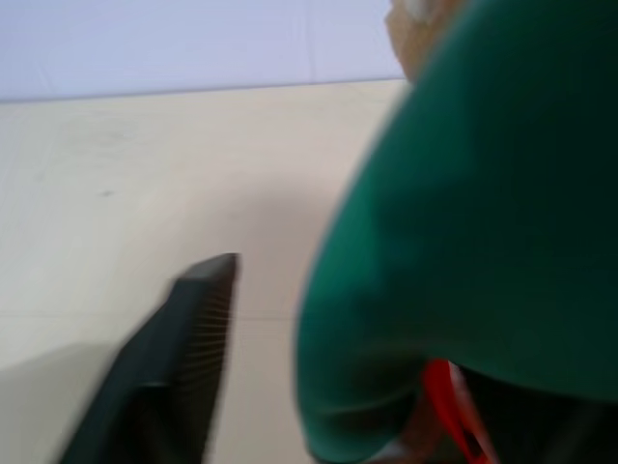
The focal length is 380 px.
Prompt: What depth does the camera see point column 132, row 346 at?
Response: 6.5 cm

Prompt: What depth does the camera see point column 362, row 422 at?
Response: 8.5 cm

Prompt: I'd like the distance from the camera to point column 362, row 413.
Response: 8.4 cm

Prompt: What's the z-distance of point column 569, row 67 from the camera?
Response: 4.2 cm

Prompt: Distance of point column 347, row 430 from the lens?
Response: 8.5 cm

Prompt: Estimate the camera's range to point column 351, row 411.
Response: 8.1 cm

